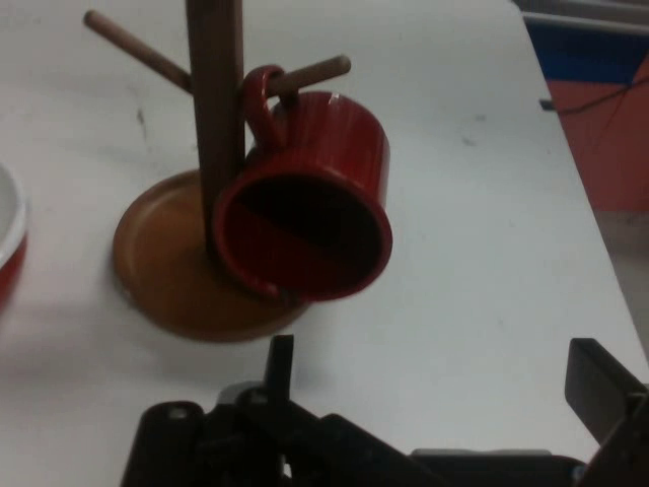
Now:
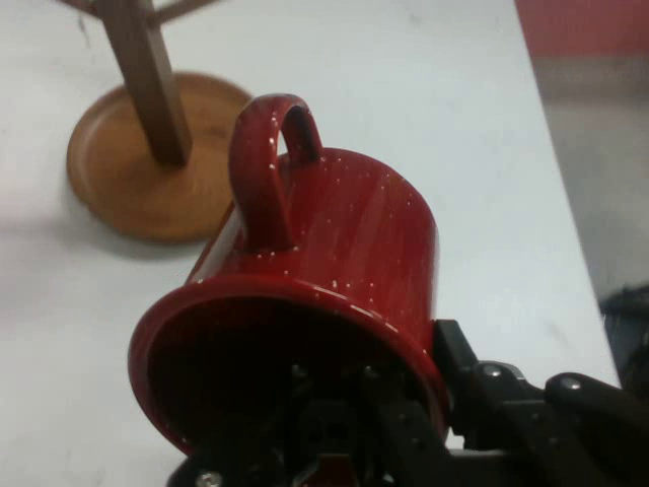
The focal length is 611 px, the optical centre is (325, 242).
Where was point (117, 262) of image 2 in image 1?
[152, 356]
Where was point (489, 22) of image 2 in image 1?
[544, 154]
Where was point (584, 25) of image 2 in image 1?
[600, 182]
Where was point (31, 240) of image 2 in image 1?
[61, 324]
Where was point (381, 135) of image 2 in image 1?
[440, 249]
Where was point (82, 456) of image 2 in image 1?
out of view
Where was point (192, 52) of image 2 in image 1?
hidden
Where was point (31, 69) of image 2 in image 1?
[86, 154]
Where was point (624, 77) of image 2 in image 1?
[638, 234]
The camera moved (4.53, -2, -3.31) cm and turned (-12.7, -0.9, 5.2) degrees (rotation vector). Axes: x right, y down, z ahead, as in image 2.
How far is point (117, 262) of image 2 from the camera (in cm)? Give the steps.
Same point in image 1: (152, 356)
Lens distortion: small
Without the rotation = (152, 356) rotated by (12.7, 0.9, -5.2) degrees = (170, 234)
Shift in x = 170 − 117 = 53 px
Pixels from centre = 170 − 325 = -155 px
Depth = (focal length × move right − pixels from centre × move ahead) ÷ shift = (611 × 4.53 − (-155) × (-3.31)) ÷ 53 = (2767.83 − 513.05) ÷ 53 = 2254.78 ÷ 53 = 42.5 cm
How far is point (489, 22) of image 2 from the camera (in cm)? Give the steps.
Same point in image 1: (544, 154)
Lens distortion: small
Without the rotation = (544, 154) rotated by (12.7, 0.9, -5.2) degrees = (553, -14)
Shift in x = 553 − 489 = 64 px
Pixels from centre = 553 − 325 = 228 px
Depth = (focal length × move right − pixels from centre × move ahead) ÷ shift = (611 × 4.53 − 228 × (-3.31)) ÷ 64 = (2767.83 − (-754.68)) ÷ 64 = 3522.51 ÷ 64 = 55.0 cm
